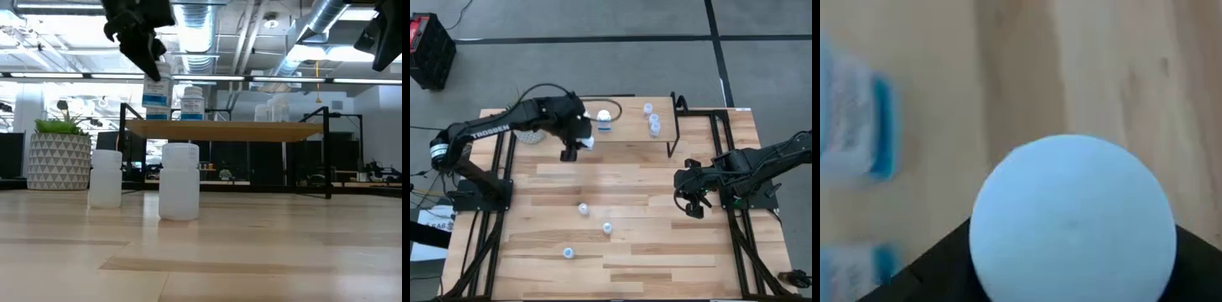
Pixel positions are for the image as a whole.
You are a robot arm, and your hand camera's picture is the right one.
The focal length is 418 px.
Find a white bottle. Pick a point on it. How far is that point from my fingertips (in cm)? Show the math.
Where the fingertips would meet: pixel (1056, 233), depth ≈ 11.0 cm
White bottle: pixel (1072, 241), depth ≈ 7.9 cm
Ahead = object depth − fingertip depth = 7.9 − 11.0 = -3.1 cm
Right of the fingertips ≈ 0.0 cm
Down from the fingertips ≈ -0.4 cm
Distance = √(ahead² + right² + down²) = √((-3.1)² + 0.0² + (-0.4)²) = 3.1 cm
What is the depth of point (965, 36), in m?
0.376
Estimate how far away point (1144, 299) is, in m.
0.078
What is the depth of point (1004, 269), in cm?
7.9
